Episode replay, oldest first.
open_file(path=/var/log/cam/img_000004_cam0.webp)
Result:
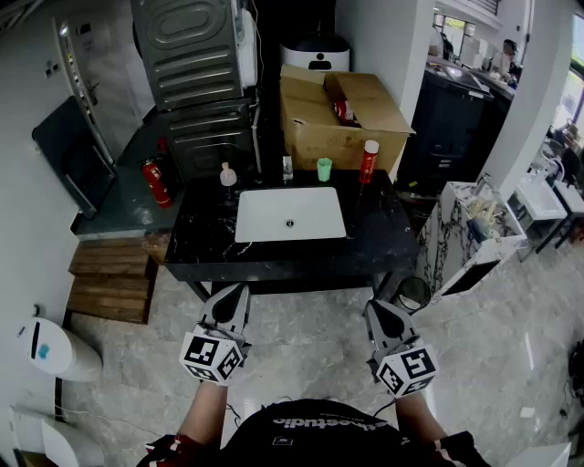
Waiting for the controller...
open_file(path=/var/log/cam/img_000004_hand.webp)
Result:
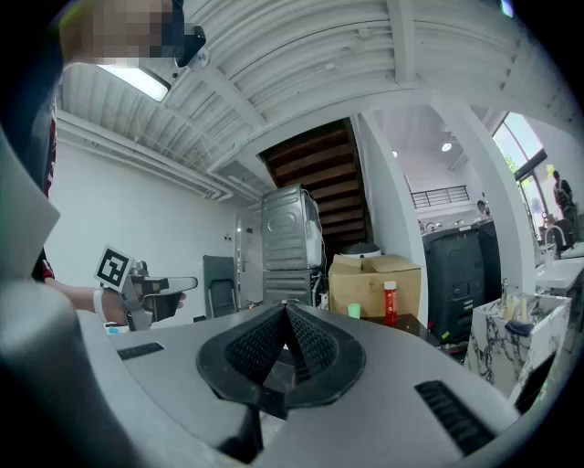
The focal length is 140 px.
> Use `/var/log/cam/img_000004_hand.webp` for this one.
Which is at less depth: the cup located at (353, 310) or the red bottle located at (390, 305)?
The red bottle.
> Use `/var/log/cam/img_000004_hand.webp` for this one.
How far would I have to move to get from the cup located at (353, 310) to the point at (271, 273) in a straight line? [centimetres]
83cm.
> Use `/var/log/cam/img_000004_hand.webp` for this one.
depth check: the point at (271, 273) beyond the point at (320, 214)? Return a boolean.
False
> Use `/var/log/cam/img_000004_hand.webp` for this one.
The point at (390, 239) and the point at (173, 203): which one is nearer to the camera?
The point at (390, 239).
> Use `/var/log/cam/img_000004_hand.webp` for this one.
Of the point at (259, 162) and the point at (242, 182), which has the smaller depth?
The point at (259, 162).
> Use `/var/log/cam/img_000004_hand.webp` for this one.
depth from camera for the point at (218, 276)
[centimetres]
209cm.
